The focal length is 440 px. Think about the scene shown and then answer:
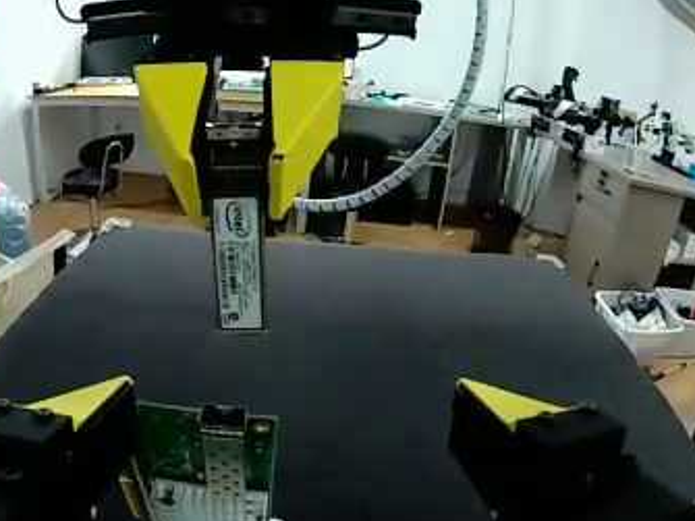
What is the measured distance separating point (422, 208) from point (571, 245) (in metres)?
1.084

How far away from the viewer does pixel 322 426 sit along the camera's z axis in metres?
0.328

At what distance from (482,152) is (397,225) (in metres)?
0.768

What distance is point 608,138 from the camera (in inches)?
71.45

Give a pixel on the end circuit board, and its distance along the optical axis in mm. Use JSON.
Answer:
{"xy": [206, 480], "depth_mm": 153}

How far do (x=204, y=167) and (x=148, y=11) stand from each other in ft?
0.279

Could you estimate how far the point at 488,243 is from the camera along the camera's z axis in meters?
2.323

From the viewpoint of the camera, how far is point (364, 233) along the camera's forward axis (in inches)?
99.31

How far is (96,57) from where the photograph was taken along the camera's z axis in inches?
96.67

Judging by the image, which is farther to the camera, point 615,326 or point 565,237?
point 565,237

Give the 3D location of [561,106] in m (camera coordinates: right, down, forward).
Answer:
(1.030, -0.692, 1.797)

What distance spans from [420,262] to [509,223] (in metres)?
1.847

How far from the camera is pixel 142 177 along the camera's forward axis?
2892mm

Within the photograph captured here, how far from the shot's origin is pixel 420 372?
1.305 ft

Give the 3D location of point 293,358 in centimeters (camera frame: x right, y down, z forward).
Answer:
(-4.8, 9.0, 39.5)

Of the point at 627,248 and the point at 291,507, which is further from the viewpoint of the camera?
the point at 627,248

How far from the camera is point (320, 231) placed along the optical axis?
230.8cm

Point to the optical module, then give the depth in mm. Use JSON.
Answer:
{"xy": [235, 254], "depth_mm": 130}

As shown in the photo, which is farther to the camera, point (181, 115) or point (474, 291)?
point (474, 291)
